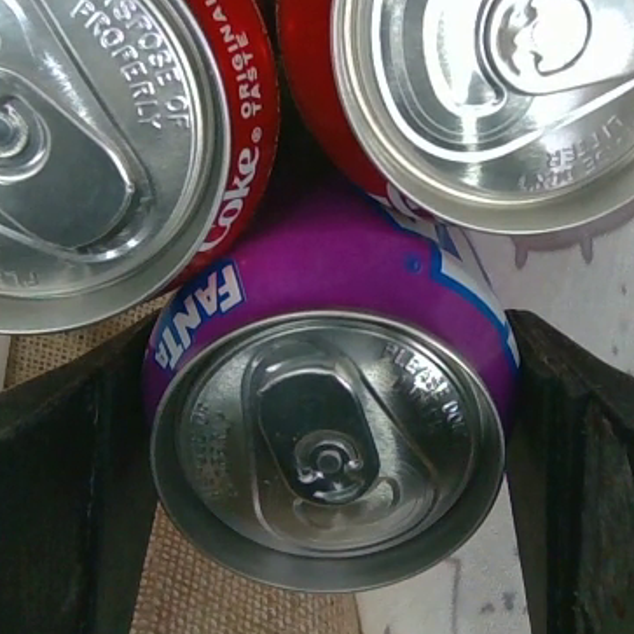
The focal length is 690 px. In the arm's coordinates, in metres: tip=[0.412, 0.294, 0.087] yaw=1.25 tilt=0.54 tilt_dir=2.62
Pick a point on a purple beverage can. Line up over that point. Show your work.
Purple beverage can: pixel (330, 376)
Where the gripper would land: (342, 321)
Error right in the image ~ -0.006 m
Error up in the image ~ 0.016 m, after correcting for the viewing angle (in raw pixels, the point is below the landing spot)
Image right, in the arm's axes = (cos(yaw), sin(yaw)) = (cos(1.25), sin(1.25)) = (0.315, 0.949)
Image up, in the arm's axes = (-sin(yaw), cos(yaw)) = (-0.949, 0.315)
Move = error right * image right + error up * image up = -0.006 * (0.315, 0.949) + 0.016 * (-0.949, 0.315) = (-0.017, -0.001) m
New position = tip + move = (0.412, 0.294) + (-0.017, -0.001) = (0.395, 0.293) m
Length of the move = sqrt((-0.017)**2 + (-0.001)**2) = 0.017 m
Lined up before moving (within 0.02 m)? 0.017 < 0.02, so yes
